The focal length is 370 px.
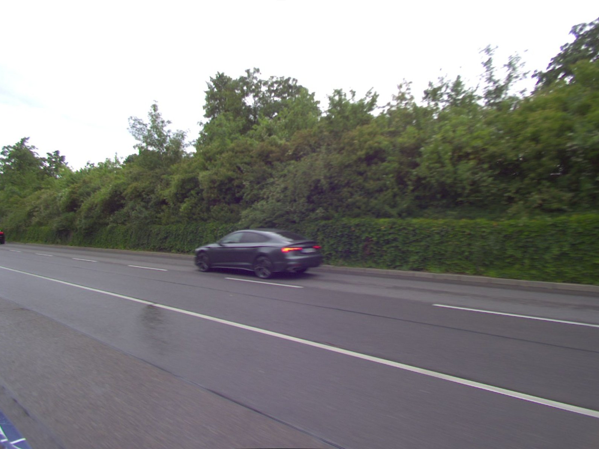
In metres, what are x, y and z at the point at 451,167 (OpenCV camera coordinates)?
(4.35, -1.60, 10.89)

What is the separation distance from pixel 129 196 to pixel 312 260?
18543 millimetres

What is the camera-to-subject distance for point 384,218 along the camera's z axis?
12577 millimetres

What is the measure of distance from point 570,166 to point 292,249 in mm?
7891

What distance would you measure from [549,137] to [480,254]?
3421mm

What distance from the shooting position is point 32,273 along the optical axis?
42.8 ft

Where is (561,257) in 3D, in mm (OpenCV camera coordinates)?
(6107, 745, 8997)

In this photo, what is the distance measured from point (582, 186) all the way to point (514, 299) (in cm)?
450

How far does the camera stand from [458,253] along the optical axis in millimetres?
10463

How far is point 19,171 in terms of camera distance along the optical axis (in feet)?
166

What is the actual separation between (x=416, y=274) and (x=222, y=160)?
12.3 m

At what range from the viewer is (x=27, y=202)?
3948 cm

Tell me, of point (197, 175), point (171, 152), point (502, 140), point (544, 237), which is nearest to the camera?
point (544, 237)

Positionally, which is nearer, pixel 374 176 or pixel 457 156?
pixel 457 156

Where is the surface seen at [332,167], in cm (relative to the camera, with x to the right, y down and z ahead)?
(117, -195, 1327)

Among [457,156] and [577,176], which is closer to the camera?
[577,176]

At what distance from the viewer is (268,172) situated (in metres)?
16.7

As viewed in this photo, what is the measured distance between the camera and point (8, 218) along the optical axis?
45.5m

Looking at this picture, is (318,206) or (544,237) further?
(318,206)

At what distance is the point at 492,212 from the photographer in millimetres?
10987

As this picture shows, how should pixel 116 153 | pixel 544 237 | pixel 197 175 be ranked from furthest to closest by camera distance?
pixel 116 153
pixel 197 175
pixel 544 237

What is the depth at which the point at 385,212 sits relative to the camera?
12237 mm

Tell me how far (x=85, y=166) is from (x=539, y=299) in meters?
42.0
